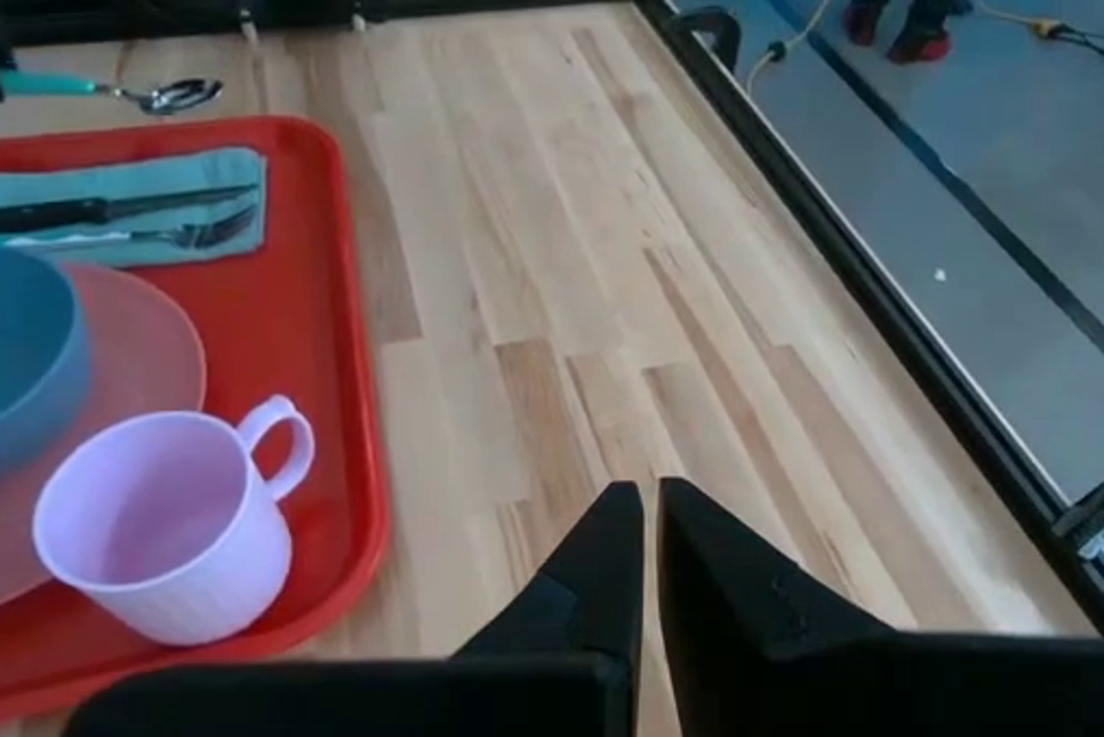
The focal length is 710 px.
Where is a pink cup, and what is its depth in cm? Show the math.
Pixel: (159, 527)
Edge pixels: (163, 414), (195, 645)
Size in the image = √((195 − 163)² + (645 − 414)²) = 233 px
Real size ≈ 10.7 cm
Depth = focal length × real size / size in the image = 710 × 10.7 / 233 = 32.6 cm
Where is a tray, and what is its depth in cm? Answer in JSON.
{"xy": [20, 659], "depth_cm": 33.3}
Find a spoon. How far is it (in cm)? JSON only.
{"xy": [174, 98], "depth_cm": 62.8}
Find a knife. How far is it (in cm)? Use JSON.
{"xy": [29, 218], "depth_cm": 51.1}
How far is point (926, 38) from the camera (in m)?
2.57
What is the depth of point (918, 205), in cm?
204.8
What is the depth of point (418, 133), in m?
0.62
